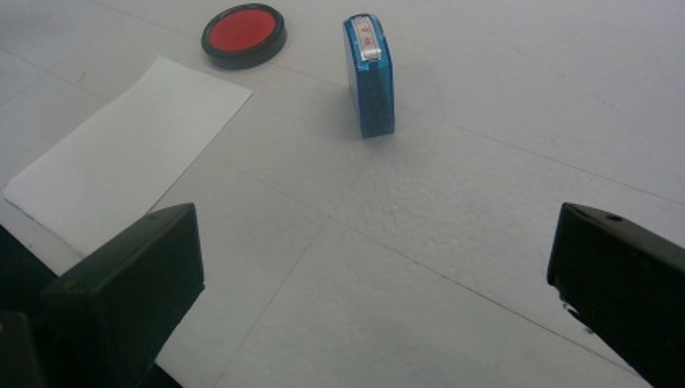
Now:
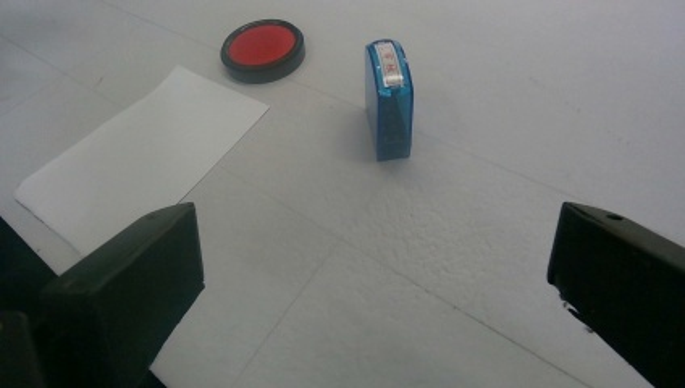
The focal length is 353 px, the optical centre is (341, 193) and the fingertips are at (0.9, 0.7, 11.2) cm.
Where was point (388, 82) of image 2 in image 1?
[365, 56]
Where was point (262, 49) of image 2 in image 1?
[243, 34]
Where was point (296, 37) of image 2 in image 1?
[276, 20]
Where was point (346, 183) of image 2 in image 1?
[332, 162]
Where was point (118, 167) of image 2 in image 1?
[105, 161]
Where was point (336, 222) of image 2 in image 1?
[324, 200]
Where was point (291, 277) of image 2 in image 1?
[281, 257]
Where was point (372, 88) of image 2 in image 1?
[350, 63]
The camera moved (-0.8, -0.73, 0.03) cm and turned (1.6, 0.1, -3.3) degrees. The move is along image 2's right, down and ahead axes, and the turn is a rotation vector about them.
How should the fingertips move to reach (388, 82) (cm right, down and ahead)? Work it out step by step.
In image 1: (365, 56)
Lens distortion: small
With the camera's turn undone = (365, 56) rotated by (-1.6, -0.1, 3.3) degrees = (372, 69)
Shift in x = 372 − 388 = -16 px
Pixels from centre = 372 − 341 = 31 px
Depth = (focal length × move right − pixels from centre × move ahead) ÷ shift = (353 × (-0.8) − 31 × 0.03) ÷ (-16) = (-282.4 − 0.93) ÷ (-16) = -283.33 ÷ (-16) = 17.7 cm
Right of the camera = (x − centre x) × depth ÷ focal length = (388 − 341) × 17.7 ÷ 353 = 2.4 cm
Down from the camera = (y − centre y) × depth ÷ focal length = (82 − 193) × 17.7 ÷ 353 = -5.6 cm
Offset = (right, down, depth) − fingertips = (2.4, -5.6, 17.7) − (0.9, 0.7, 11.2) = (1.5, -6.3, 6.5) cm
Is that point where the fingertips would close? no
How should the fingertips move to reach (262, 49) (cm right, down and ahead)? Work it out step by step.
In image 1: (243, 34)
Lens distortion: small
With the camera's turn undone = (243, 34) rotated by (-1.6, -0.1, 3.3) degrees = (252, 40)
Shift in x = 252 − 262 = -10 px
Pixels from centre = 252 − 341 = -89 px
Depth = (focal length × move right − pixels from centre × move ahead) ÷ shift = (353 × (-0.8) − (-89) × 0.03) ÷ (-10) = (-282.4 − (-2.67)) ÷ (-10) = -279.73 ÷ (-10) = 28.0 cm
Right of the camera = (x − centre x) × depth ÷ focal length = (262 − 341) × 28.0 ÷ 353 = -6.3 cm
Down from the camera = (y − centre y) × depth ÷ focal length = (49 − 193) × 28.0 ÷ 353 = -11.4 cm
Offset = (right, down, depth) − fingertips = (-6.3, -11.4, 28.0) − (0.9, 0.7, 11.2) = (-7.2, -12.1, 16.8) cm
Is that point where the fingertips would close? no
